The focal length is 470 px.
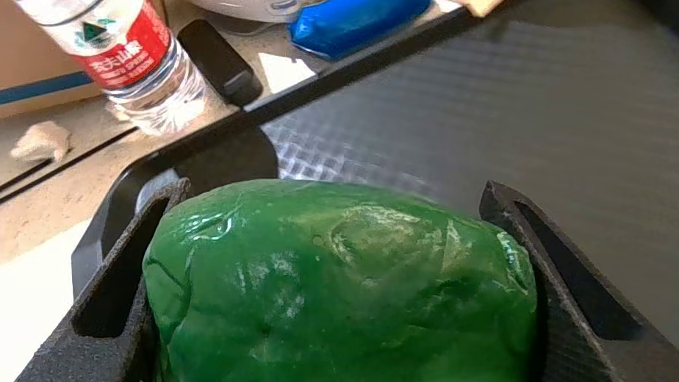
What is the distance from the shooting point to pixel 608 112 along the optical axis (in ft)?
0.945

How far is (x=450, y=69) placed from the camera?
0.325 meters

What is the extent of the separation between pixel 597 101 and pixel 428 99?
0.097 meters

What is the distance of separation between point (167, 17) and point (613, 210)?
14.35 inches

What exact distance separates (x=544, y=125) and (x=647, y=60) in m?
0.073

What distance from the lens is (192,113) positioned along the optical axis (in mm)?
356

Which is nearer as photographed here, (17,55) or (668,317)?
(668,317)

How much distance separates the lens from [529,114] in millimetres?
297

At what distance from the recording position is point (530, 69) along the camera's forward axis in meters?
0.312

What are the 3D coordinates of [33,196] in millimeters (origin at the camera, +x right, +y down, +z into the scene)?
(-252, 4, 366)

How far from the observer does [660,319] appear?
234mm

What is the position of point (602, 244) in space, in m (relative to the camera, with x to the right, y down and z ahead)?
(0.135, 0.028, 0.254)

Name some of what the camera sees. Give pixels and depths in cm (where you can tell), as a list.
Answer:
- water bottle (109, 33)
- dark tray (488, 114): 30.3 cm

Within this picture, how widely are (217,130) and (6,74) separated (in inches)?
6.69

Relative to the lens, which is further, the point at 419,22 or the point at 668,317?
the point at 419,22

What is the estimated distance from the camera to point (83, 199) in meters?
0.353

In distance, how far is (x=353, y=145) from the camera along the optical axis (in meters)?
0.315
